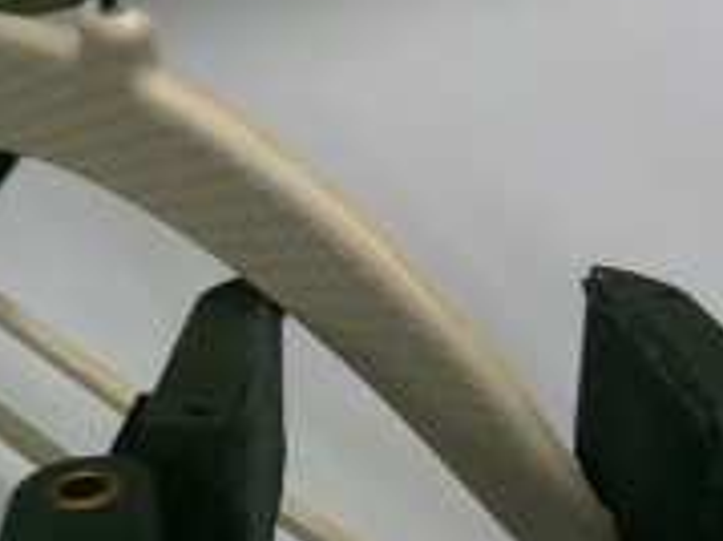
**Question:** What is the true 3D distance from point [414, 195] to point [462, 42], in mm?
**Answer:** Around 91 millimeters.

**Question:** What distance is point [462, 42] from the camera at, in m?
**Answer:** Roughly 0.355 meters.

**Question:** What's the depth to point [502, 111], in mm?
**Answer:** Roughly 329 millimeters from the viewpoint.

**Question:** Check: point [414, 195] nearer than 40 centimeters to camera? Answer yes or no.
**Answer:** Yes.

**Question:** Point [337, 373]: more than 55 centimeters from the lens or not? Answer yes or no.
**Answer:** No.

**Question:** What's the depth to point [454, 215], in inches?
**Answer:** I'd say 11.5 inches.

